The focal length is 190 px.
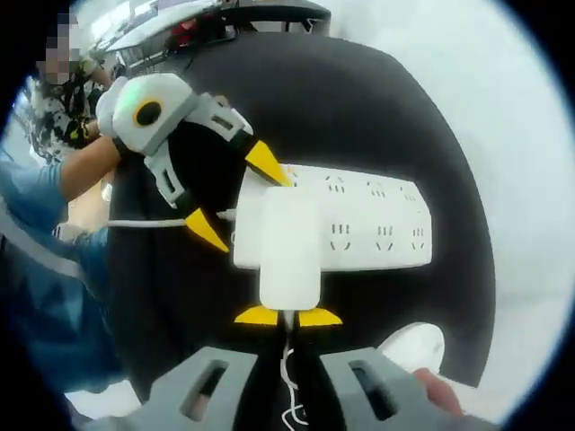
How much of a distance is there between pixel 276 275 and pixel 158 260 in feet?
0.479

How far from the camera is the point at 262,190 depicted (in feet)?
0.519

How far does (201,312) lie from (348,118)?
0.305 metres

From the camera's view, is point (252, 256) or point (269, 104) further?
point (269, 104)

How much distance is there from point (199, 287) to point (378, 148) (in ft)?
0.908

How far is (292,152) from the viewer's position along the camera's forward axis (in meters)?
0.212

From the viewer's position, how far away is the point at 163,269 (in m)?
0.157

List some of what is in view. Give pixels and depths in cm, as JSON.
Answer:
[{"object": "white block-shaped lamp plug", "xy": [287, 241], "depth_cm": 9.6}, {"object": "black table", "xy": [358, 99], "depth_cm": 26.3}, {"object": "white power strip", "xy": [376, 224], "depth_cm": 16.3}]

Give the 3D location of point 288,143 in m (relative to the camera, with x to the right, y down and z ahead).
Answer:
(-0.001, -0.088, 0.215)

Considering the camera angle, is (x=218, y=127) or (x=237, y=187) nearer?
(x=218, y=127)

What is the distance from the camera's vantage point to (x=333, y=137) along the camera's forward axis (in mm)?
227

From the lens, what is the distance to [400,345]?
151 millimetres

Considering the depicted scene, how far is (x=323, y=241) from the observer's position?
156 mm

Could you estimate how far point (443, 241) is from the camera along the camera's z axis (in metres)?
0.207

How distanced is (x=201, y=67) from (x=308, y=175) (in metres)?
0.324

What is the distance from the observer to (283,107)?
9.18 inches

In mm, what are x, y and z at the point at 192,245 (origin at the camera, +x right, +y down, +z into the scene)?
(-96, 28, 169)

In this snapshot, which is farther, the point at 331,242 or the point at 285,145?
the point at 285,145
